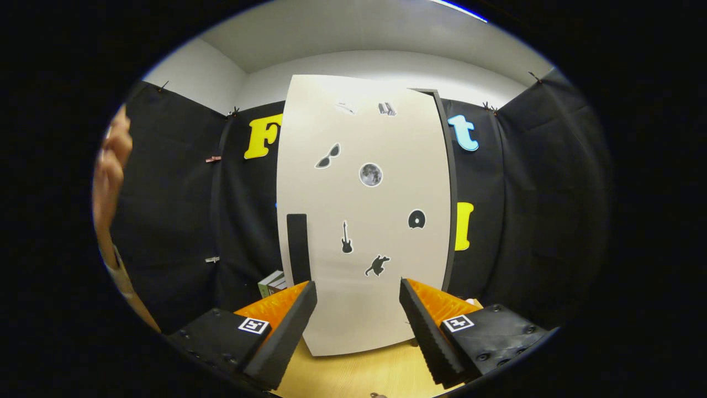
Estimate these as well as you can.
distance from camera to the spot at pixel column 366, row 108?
Around 12.7 inches.

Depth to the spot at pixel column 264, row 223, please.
Around 33.2 inches.

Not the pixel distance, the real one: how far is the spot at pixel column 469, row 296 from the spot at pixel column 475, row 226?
Around 23.0 inches.

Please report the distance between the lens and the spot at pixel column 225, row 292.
Around 31.2 inches.

